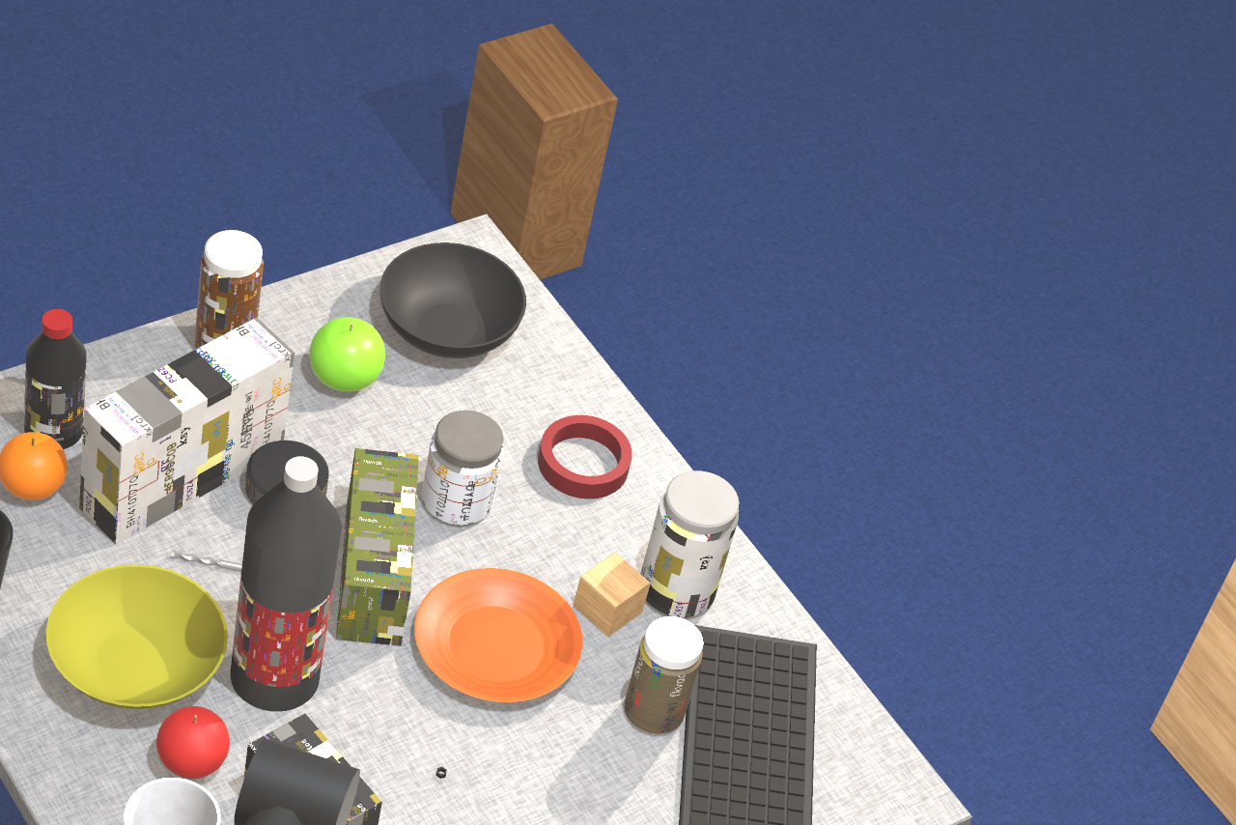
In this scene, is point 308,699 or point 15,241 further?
point 15,241

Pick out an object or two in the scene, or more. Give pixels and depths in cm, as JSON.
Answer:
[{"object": "bottle", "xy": [285, 591], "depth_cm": 270.3}, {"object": "keyboard", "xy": [749, 732], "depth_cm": 289.6}]

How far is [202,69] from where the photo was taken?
474.9cm

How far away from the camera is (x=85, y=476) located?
9.602 ft

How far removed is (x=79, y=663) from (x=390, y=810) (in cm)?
33.9

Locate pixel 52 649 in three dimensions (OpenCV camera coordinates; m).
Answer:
(-0.544, 0.228, 2.792)

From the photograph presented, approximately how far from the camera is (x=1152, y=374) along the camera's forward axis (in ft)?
15.194

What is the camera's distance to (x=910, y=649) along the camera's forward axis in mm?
4160

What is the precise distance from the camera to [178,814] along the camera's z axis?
2677mm

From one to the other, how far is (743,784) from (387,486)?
46.9 centimetres

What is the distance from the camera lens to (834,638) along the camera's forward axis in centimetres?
415.2

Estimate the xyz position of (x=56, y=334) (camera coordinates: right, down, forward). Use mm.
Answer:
(-564, -78, 2912)

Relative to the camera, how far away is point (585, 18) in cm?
499.8

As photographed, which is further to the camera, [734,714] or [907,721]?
[907,721]

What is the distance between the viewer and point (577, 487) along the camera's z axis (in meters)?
3.080

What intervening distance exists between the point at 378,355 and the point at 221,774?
0.537 meters

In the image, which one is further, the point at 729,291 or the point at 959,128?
the point at 959,128

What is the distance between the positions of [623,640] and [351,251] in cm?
167.5
